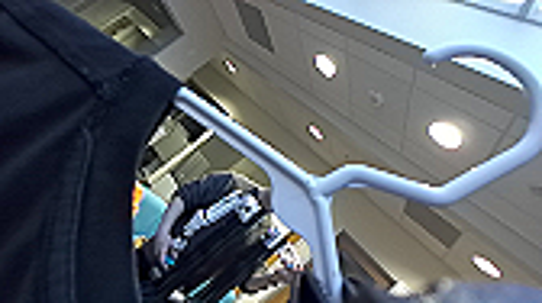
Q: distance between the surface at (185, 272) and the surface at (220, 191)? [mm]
376 millimeters
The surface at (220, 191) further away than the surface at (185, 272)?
yes
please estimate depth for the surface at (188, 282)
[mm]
1160 millimeters
